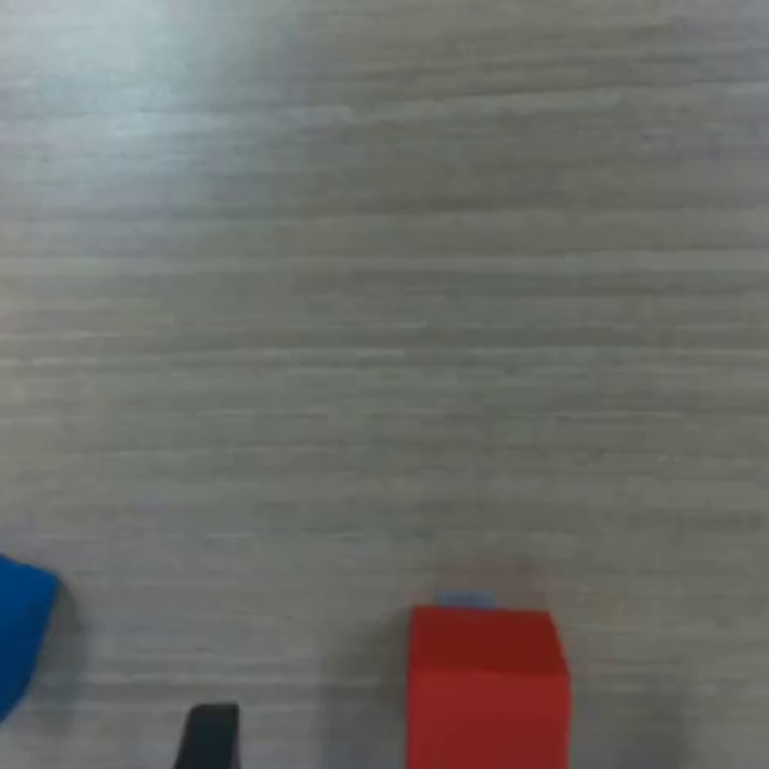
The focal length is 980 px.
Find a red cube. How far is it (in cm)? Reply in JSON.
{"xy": [487, 672], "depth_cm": 15.4}
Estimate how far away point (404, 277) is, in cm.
17.1
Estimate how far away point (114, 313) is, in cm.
17.8
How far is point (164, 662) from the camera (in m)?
0.19
